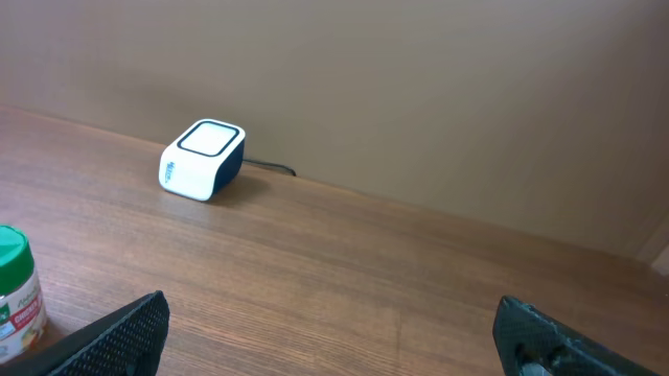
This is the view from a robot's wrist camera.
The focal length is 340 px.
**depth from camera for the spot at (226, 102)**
Along the camera's viewing axis, the spot at (226, 102) is 615 mm out.

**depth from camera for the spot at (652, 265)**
Along the camera's viewing axis, the spot at (652, 265) is 614 mm out.

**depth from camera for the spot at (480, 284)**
Along the camera's viewing axis, the spot at (480, 284) is 455 mm out.

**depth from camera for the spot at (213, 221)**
Along the camera's viewing axis, the spot at (213, 221) is 460 mm out.

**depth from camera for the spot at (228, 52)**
Along the camera's viewing axis, the spot at (228, 52) is 579 mm out.

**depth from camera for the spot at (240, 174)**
Along the camera's viewing axis, the spot at (240, 174) is 608 mm out.

